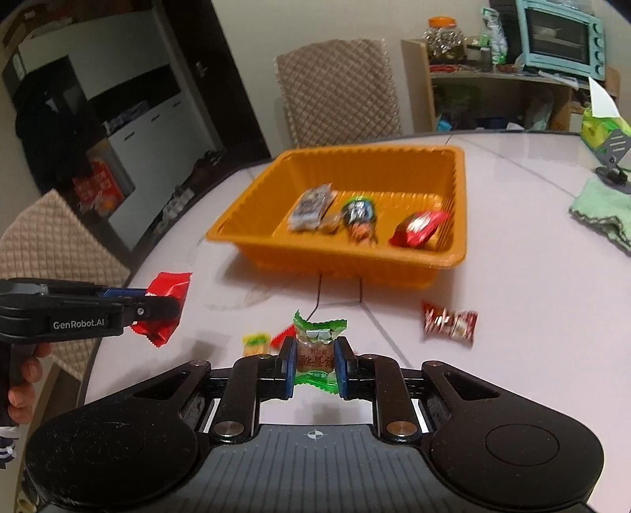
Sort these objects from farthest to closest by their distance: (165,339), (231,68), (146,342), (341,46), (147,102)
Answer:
(231,68)
(147,102)
(341,46)
(146,342)
(165,339)

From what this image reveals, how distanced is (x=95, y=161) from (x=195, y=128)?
1259 mm

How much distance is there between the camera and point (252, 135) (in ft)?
9.431

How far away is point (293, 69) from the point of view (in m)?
0.928

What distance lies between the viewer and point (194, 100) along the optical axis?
8.357 ft

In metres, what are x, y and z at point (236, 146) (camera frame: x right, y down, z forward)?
(-0.884, -1.411, 3.005)

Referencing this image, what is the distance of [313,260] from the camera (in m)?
0.309

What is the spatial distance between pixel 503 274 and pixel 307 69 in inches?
41.06

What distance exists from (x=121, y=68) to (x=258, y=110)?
1.643m

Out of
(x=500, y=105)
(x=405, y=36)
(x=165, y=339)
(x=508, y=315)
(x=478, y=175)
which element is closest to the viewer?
(x=165, y=339)

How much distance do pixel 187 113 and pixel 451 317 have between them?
316.9 cm

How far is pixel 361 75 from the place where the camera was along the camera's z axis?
0.910m

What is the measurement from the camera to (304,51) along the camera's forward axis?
2.888 feet

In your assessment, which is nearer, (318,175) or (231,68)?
(318,175)

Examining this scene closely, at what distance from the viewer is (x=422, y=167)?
1.175 feet

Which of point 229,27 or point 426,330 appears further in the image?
point 229,27

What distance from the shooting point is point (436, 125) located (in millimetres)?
870

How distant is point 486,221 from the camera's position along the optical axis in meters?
0.319

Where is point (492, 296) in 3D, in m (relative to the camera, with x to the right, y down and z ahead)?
(0.174, 0.024, 0.251)

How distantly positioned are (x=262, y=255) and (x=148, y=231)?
2227mm

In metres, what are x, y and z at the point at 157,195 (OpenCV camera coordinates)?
(-1.353, -0.656, 2.200)

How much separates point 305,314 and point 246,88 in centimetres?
131.8

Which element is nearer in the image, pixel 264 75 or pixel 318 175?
pixel 318 175
